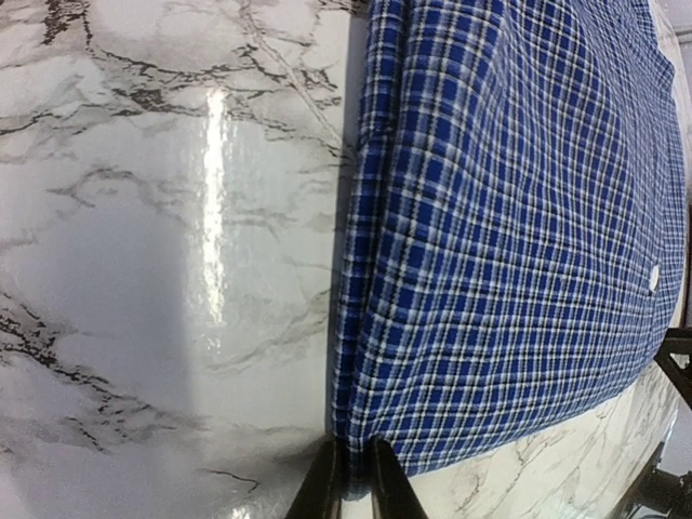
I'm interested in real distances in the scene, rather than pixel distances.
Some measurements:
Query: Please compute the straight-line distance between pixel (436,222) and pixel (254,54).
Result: About 2.4 inches apart.
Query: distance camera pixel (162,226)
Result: Its depth is about 2.8 inches.
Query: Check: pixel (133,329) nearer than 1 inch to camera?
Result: no
